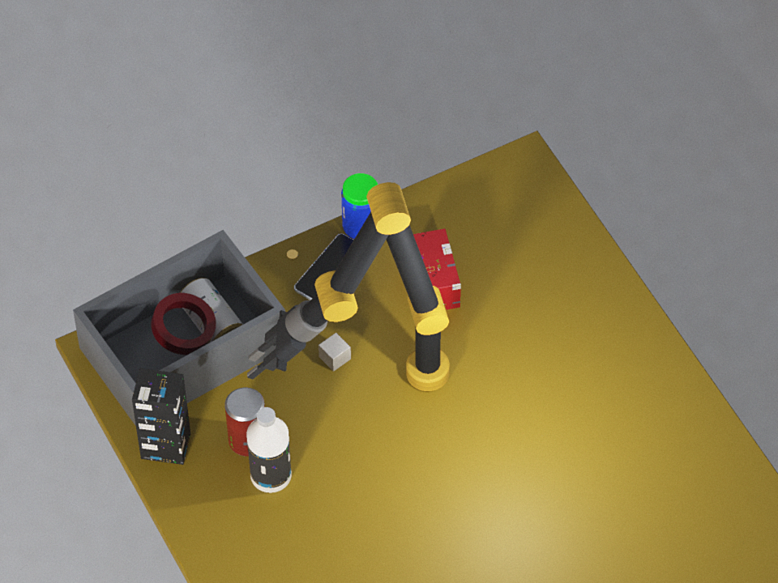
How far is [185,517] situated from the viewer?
16.096 ft

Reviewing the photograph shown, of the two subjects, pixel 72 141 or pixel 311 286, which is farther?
pixel 72 141

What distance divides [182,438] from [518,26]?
1.856 meters

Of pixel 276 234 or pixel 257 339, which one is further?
pixel 276 234

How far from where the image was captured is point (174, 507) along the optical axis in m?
4.917

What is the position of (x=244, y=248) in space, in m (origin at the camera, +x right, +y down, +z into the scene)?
(-0.301, -0.090, 6.129)

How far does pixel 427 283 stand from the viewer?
4802mm

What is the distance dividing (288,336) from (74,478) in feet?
3.845

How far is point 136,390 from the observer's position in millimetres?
4820

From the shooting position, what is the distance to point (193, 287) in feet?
16.677

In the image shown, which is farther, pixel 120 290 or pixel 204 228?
pixel 204 228

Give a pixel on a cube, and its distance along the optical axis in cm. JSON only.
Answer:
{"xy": [334, 351], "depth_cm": 504.1}

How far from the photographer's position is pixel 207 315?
5.022m

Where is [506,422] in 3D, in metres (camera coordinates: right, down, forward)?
(0.201, 0.223, 5.004)

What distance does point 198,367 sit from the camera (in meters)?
4.967

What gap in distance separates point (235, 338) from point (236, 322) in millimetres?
82

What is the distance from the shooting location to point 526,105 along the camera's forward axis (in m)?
6.332

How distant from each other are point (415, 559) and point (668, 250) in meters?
1.466
